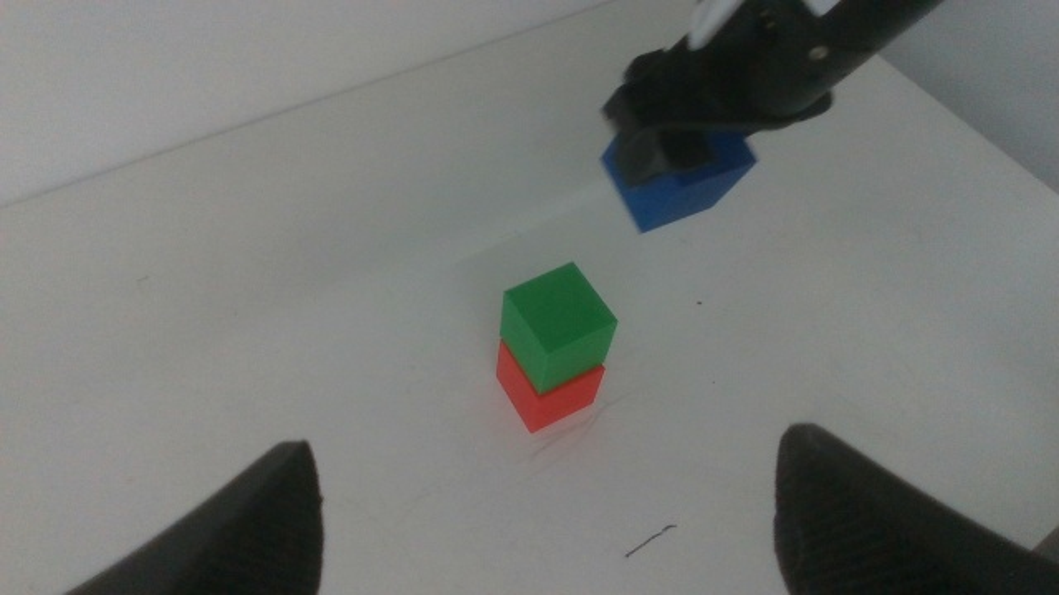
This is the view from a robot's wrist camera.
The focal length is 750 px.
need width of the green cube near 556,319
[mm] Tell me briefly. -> It measures about 64 mm.
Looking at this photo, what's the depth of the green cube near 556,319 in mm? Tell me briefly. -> It's about 434 mm away.
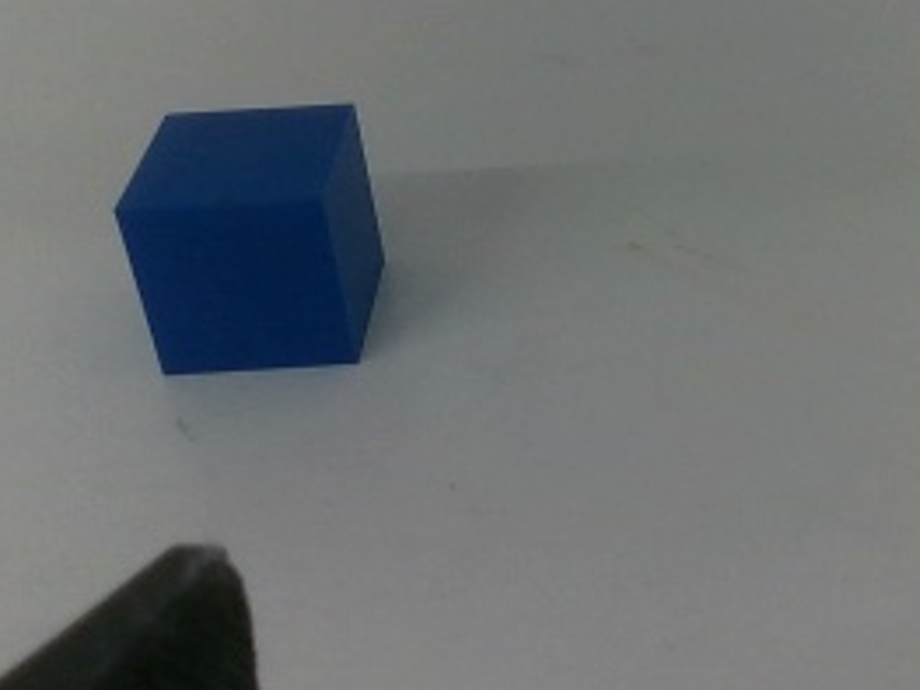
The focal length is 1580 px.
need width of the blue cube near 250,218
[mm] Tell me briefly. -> It measures about 67 mm.
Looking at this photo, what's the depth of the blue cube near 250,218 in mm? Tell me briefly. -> It's about 385 mm away.
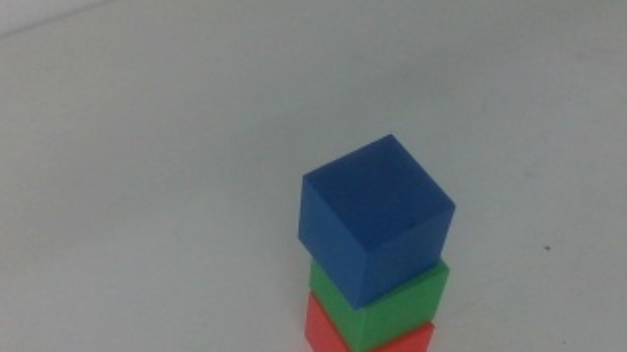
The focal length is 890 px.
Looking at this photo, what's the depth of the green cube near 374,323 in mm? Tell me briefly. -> It's about 441 mm away.
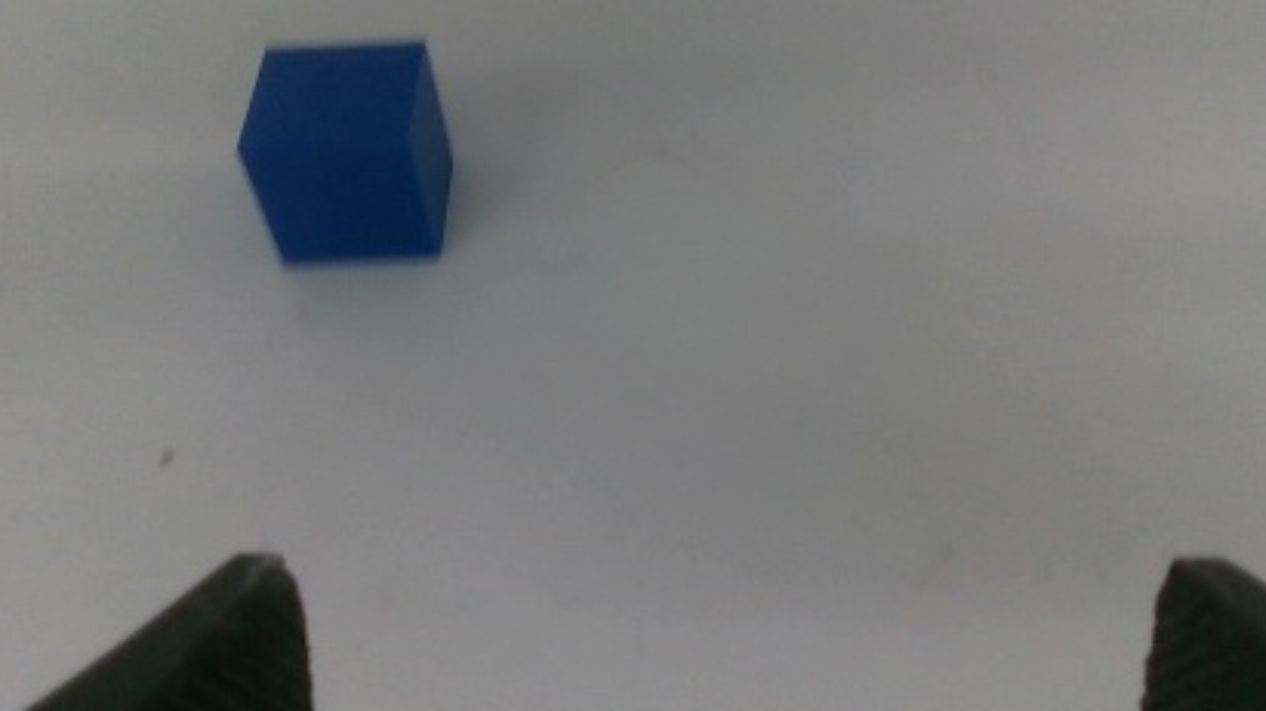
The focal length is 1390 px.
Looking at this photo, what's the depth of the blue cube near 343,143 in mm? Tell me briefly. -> It's about 402 mm away.
